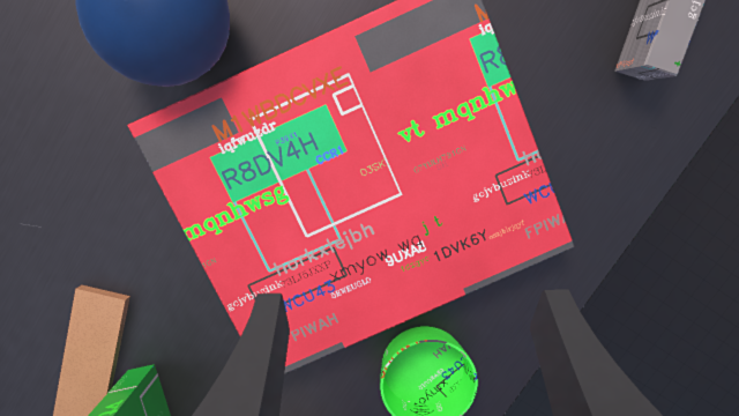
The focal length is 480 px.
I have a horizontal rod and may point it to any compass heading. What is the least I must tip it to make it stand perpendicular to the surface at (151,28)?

66°

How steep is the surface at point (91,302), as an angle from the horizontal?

0°

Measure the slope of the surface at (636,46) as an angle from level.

90°

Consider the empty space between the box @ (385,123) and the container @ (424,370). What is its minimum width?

1.3 cm

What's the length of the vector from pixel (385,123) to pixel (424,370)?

15.6 cm

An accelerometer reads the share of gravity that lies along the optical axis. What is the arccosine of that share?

10°

